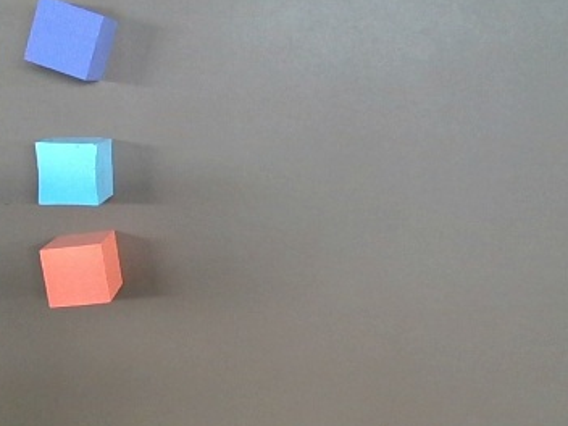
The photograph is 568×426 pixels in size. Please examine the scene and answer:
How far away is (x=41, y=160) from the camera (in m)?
0.583

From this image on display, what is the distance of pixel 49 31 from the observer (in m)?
0.553

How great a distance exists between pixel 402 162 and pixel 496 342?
23.2cm

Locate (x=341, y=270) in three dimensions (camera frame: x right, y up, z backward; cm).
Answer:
(6.1, -6.2, -68.4)

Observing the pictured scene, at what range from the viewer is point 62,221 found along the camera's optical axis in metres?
0.662

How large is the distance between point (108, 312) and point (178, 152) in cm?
19.7

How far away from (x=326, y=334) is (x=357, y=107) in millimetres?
251

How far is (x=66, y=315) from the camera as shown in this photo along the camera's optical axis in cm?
68.5

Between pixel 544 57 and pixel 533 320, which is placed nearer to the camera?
pixel 544 57

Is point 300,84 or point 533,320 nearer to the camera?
point 300,84

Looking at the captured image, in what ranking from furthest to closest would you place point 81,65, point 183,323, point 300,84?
point 183,323, point 300,84, point 81,65

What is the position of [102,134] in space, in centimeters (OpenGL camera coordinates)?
(-19.0, 8.2, -64.3)

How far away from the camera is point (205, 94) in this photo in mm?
638

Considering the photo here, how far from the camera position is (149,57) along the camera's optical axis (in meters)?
0.627

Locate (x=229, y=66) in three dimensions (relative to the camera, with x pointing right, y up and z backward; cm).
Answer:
(-5.5, 14.8, -63.3)

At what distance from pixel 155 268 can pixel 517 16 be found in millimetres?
451

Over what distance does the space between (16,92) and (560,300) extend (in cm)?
62.3

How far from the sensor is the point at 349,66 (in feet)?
2.089

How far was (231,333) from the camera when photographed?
2.284 feet

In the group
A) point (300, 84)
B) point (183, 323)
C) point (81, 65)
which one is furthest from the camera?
point (183, 323)

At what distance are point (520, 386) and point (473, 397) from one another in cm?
5.4

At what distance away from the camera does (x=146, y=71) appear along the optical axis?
2.068 ft

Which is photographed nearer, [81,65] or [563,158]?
[81,65]
